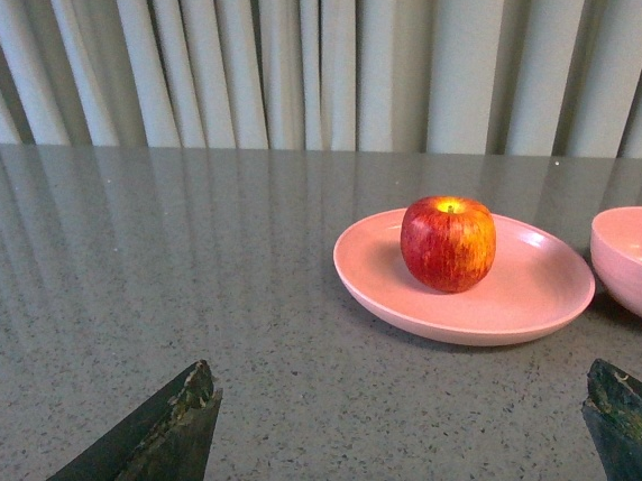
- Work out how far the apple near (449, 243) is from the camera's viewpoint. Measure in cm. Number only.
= 31.0
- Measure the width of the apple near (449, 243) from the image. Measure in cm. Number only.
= 6.8
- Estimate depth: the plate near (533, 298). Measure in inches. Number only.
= 13.2
